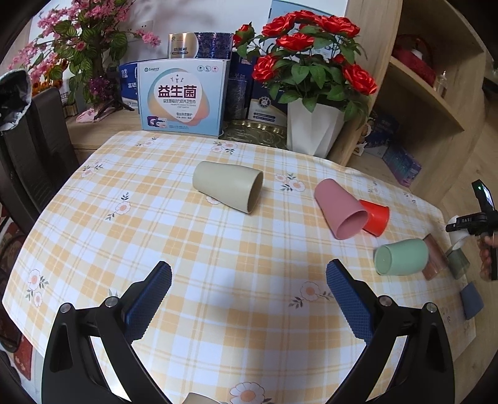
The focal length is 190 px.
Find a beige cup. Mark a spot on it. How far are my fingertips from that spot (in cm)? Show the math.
Where the fingertips would meet: pixel (247, 256), depth ≈ 13.1 cm
Beige cup: pixel (227, 189), depth ≈ 28.4 cm
Forward = object depth - fingertip depth = 28.4 - 13.1 = 15.3 cm
Right of the fingertips ≈ -3.0 cm
Down from the fingertips ≈ -6.0 cm
Distance = √(forward² + right² + down²) = √(15.3² + (-3.0)² + (-6.0)²) = 16.7 cm
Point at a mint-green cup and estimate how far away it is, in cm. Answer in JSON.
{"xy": [401, 256], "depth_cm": 23.7}
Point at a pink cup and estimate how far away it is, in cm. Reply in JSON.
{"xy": [337, 211], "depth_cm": 29.0}
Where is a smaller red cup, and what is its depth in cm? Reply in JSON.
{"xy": [377, 217], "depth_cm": 30.0}
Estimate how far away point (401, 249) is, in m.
0.243
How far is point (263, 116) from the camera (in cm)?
66.5
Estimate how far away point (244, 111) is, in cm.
64.6
